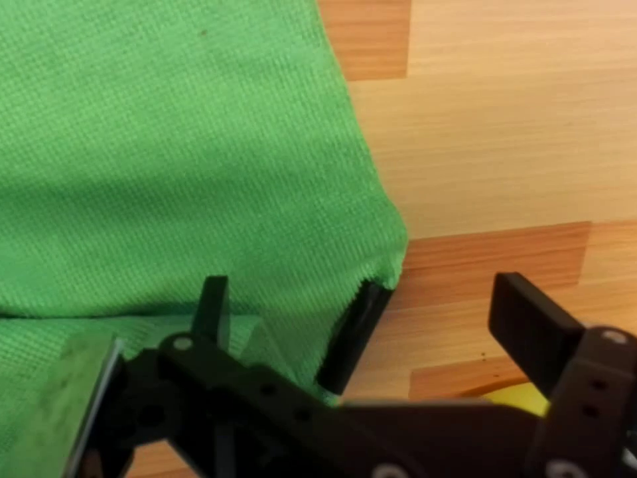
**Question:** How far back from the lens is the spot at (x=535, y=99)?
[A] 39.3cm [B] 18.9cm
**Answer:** B

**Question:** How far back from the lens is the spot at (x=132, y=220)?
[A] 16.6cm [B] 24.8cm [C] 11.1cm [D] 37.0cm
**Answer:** A

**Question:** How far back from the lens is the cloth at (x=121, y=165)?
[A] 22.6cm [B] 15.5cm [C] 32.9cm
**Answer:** B

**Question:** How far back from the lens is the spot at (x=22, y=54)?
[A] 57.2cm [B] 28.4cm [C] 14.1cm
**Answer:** C

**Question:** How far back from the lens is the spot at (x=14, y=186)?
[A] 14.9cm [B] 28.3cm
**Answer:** A

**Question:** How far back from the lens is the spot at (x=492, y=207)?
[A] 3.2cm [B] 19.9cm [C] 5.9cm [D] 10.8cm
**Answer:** B

